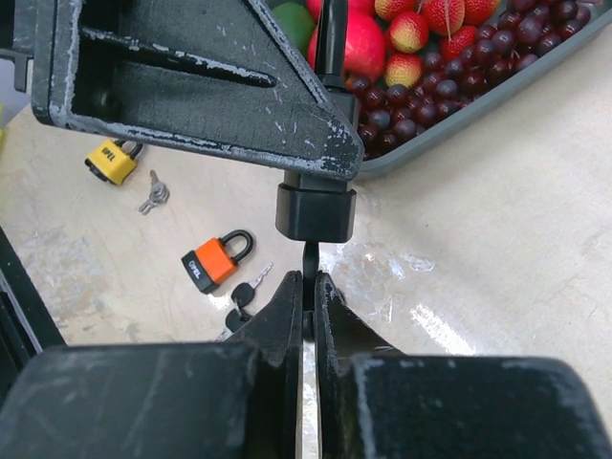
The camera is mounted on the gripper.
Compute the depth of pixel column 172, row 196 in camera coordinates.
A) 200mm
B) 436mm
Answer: B) 436mm
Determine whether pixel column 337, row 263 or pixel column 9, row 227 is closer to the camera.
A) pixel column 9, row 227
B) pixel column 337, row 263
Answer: B) pixel column 337, row 263
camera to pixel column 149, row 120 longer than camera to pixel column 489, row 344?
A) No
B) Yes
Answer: A) No
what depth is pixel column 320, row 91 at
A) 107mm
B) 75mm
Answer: A) 107mm
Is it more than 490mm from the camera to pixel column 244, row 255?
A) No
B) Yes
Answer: A) No
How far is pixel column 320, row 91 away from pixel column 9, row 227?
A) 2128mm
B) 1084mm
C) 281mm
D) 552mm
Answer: D) 552mm
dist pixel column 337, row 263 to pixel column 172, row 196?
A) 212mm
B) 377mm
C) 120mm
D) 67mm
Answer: A) 212mm
